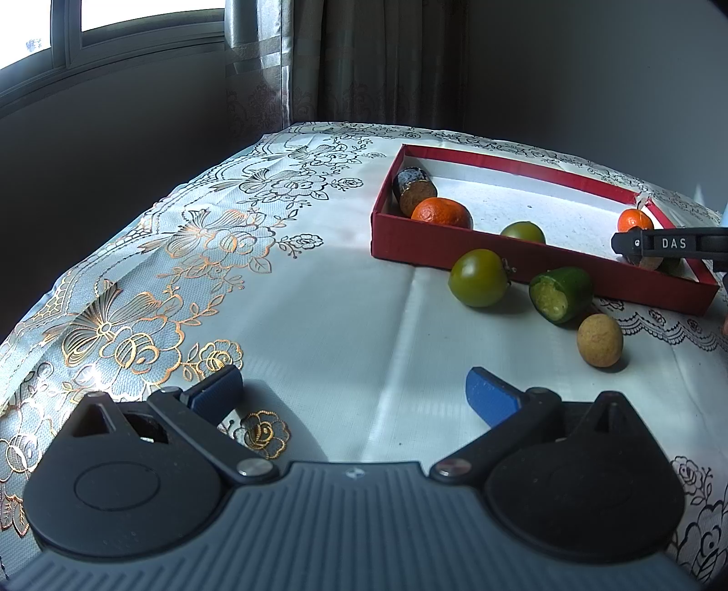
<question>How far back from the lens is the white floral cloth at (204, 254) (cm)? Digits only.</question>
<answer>23</answer>
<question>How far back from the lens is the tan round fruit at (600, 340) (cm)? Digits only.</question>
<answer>14</answer>
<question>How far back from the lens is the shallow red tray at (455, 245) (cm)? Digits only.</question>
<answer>20</answer>
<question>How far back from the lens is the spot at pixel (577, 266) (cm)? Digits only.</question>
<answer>19</answer>
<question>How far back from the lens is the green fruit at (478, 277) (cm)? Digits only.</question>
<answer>18</answer>
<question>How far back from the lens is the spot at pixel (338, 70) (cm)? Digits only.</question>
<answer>60</answer>
